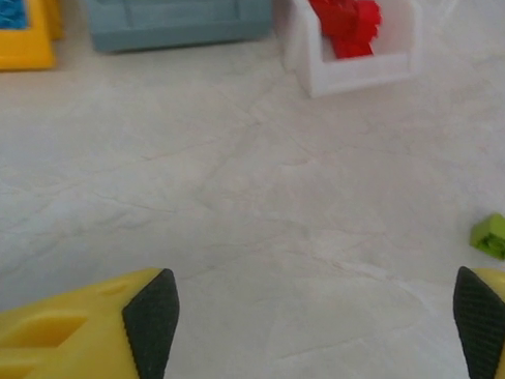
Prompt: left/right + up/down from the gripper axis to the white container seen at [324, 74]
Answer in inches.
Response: 0.4 inches to the right / 1.3 inches down

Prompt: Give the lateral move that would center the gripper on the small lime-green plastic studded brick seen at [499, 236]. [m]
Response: 0.145 meters to the right

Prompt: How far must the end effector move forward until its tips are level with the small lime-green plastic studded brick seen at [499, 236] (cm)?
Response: approx. 18.0 centimeters

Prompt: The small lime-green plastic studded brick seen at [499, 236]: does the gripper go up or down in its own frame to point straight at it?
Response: down

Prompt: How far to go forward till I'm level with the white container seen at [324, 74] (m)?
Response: approx. 0.274 meters

